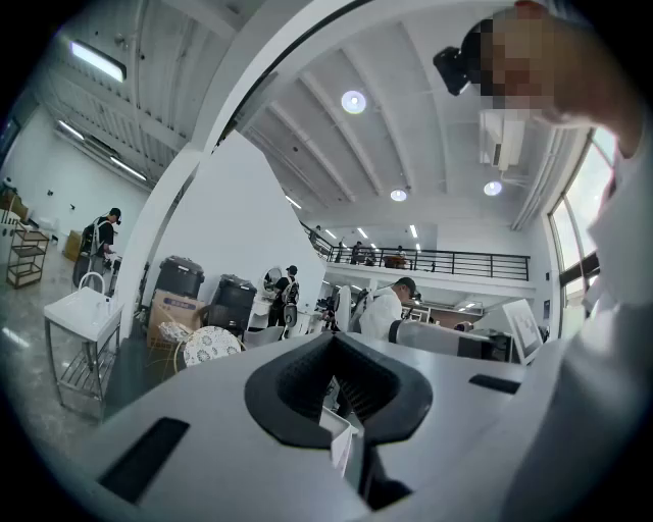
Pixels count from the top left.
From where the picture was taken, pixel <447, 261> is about 4.63 m away.
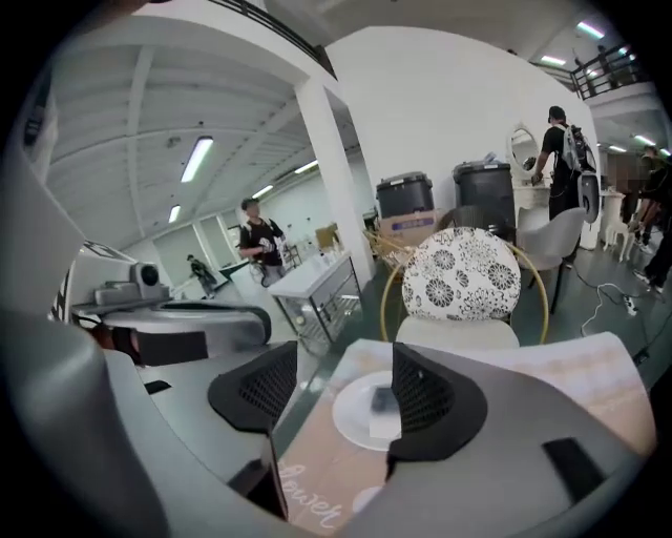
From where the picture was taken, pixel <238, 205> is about 5.06 m away.
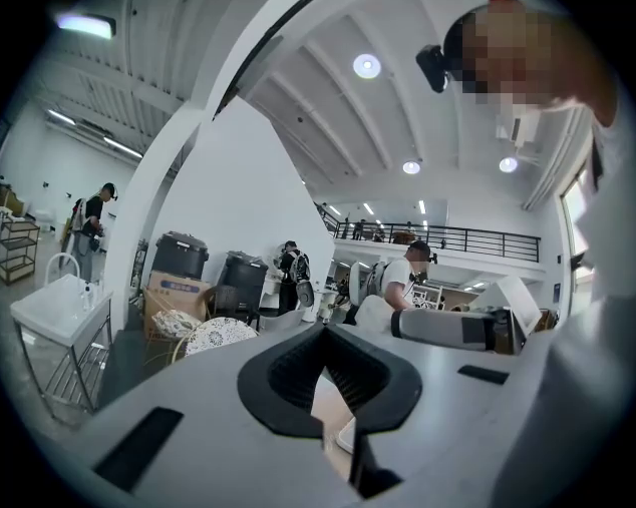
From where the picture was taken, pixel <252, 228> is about 2.51 m away.
